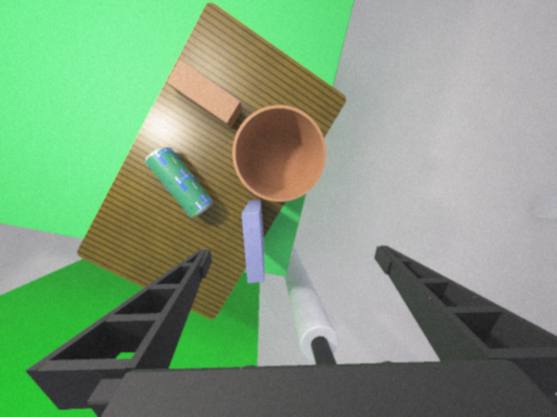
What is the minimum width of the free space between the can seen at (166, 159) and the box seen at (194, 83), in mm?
93
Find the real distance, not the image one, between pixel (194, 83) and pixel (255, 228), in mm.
283
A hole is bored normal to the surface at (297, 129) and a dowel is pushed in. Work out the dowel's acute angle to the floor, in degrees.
10
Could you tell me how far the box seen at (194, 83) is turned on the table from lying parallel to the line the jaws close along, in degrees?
34
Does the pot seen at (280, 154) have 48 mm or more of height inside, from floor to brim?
yes
